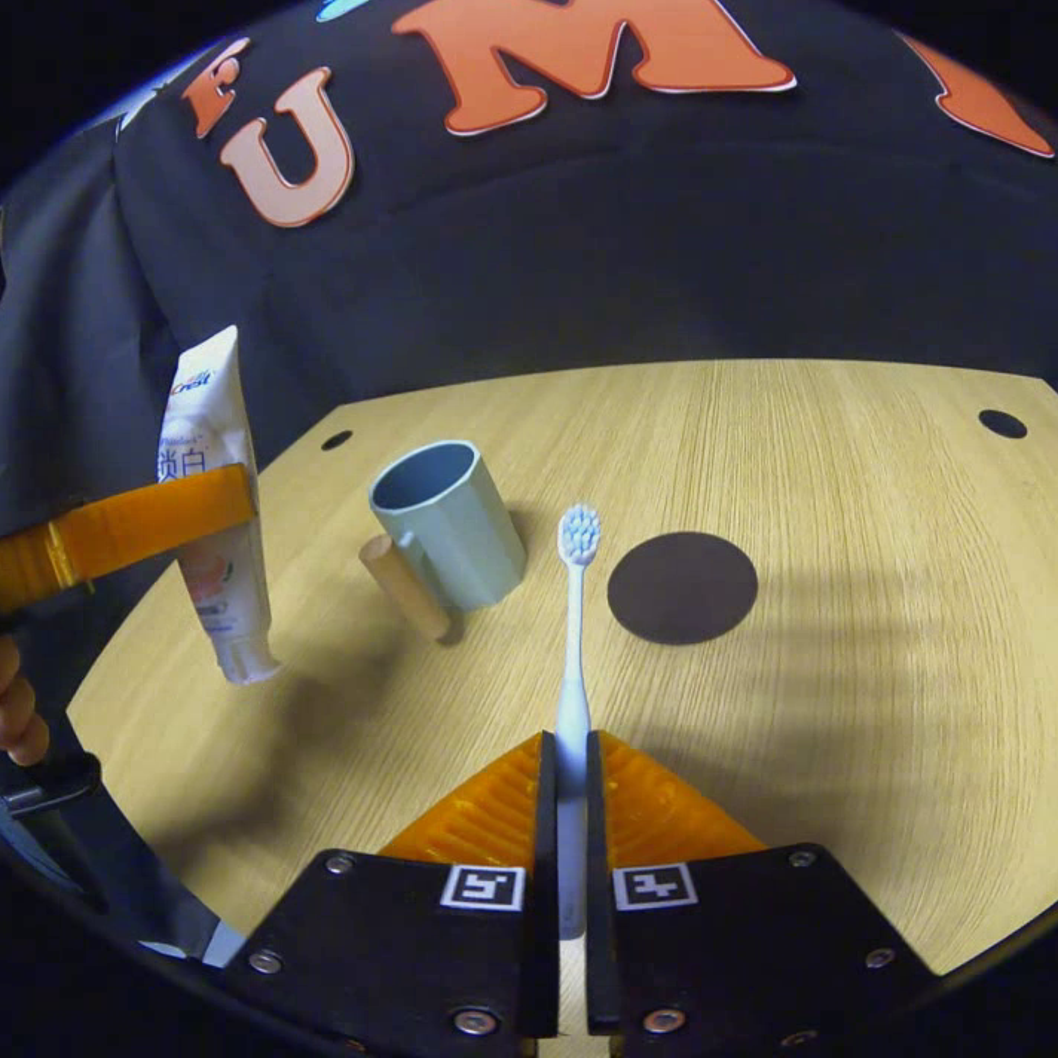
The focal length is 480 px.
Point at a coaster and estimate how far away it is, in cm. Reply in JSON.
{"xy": [682, 587], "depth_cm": 27.1}
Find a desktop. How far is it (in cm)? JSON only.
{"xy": [945, 612], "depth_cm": 20.1}
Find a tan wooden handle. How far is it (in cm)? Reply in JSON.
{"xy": [403, 586], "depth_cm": 22.6}
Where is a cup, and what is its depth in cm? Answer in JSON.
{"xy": [448, 523], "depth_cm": 25.3}
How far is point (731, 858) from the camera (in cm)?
6.5
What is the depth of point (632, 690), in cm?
22.8
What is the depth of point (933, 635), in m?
0.194
